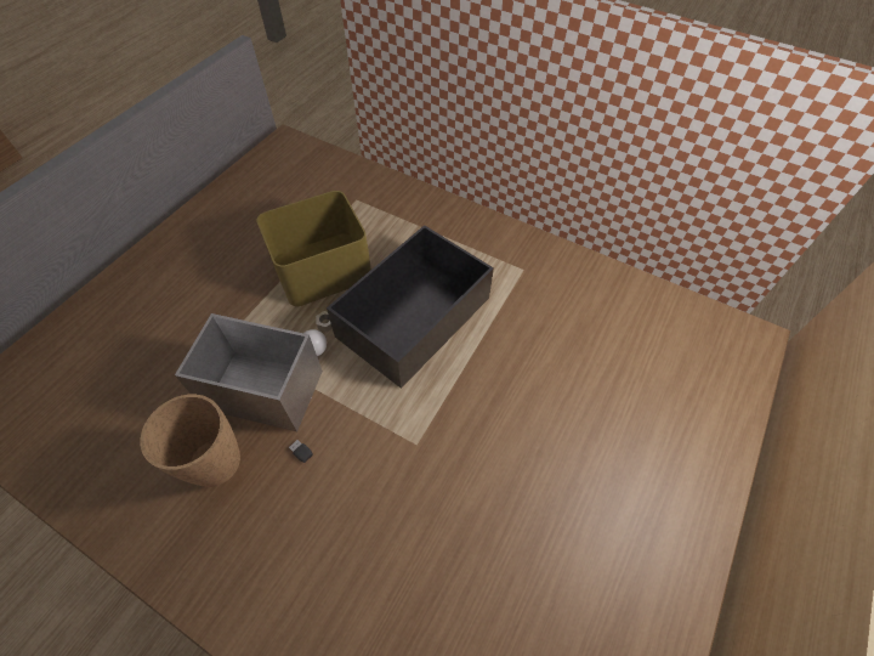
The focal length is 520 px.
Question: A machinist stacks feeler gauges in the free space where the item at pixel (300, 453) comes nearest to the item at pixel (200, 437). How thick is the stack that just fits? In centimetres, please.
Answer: 6.0

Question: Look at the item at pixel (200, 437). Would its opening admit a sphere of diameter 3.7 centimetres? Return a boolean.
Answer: True

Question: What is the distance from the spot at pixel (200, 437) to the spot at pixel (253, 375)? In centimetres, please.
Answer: 10.6

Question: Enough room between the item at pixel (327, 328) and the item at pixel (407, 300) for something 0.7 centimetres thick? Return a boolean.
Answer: True

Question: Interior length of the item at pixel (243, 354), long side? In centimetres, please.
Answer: 12.6

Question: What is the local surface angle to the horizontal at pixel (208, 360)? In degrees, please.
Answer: 90

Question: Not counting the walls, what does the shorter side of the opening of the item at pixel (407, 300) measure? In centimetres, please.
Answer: 12.3

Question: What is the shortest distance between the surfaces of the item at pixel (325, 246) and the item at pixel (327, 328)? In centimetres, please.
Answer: 3.4

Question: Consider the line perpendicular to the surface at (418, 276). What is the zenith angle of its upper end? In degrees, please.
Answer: 0

